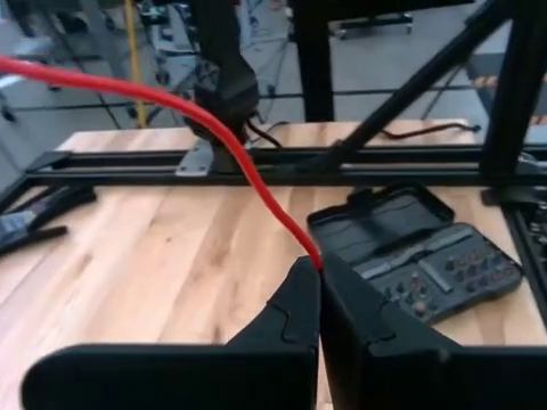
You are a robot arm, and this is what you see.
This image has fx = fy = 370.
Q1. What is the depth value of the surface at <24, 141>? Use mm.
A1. Around 2655 millimeters

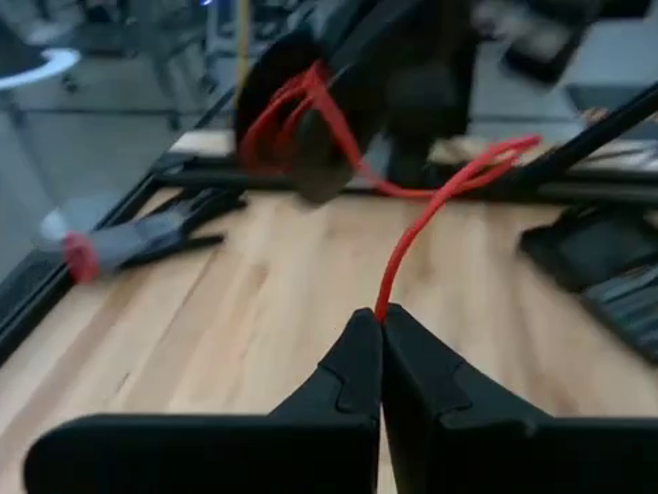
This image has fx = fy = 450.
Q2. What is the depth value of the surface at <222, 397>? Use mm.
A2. Around 385 millimeters

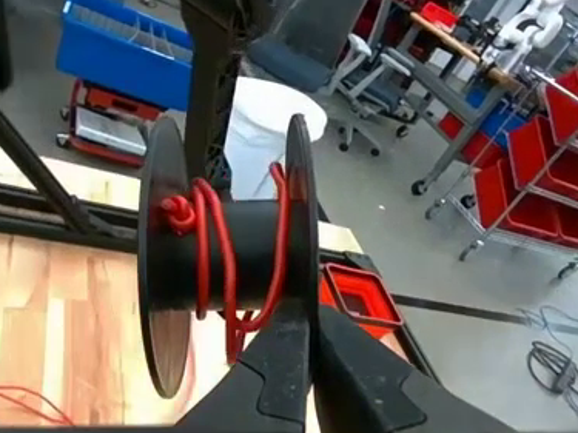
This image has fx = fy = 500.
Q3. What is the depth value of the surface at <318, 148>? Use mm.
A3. Around 3545 millimeters

